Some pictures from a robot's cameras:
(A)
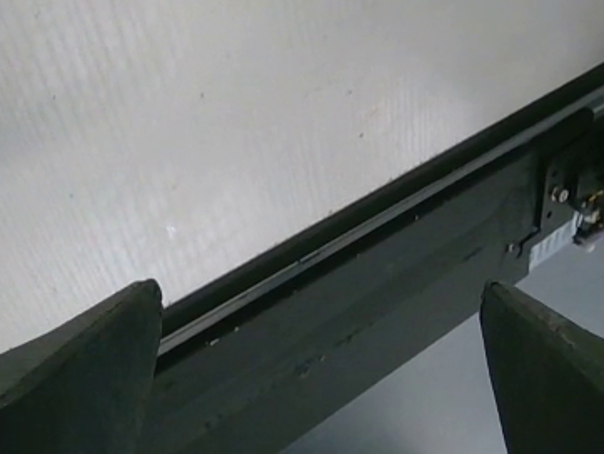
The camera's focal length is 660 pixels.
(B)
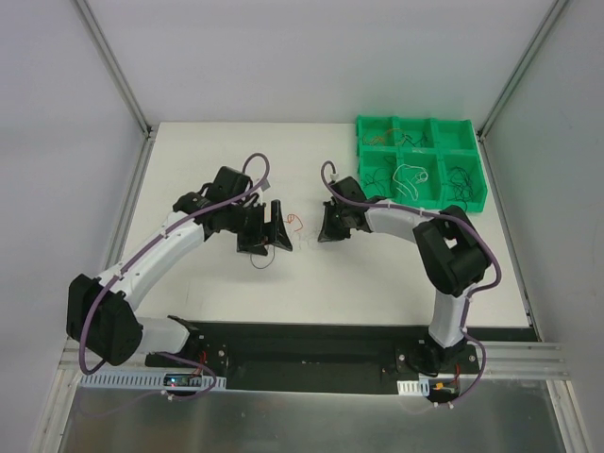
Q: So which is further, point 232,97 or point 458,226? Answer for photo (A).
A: point 458,226
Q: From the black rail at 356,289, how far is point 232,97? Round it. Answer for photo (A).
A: 0.17 meters
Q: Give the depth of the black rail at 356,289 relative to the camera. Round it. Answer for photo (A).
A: 0.41 meters
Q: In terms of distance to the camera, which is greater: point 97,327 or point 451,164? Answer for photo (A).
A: point 451,164
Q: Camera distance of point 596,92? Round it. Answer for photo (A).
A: 0.48 meters
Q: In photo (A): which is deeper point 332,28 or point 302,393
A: point 302,393
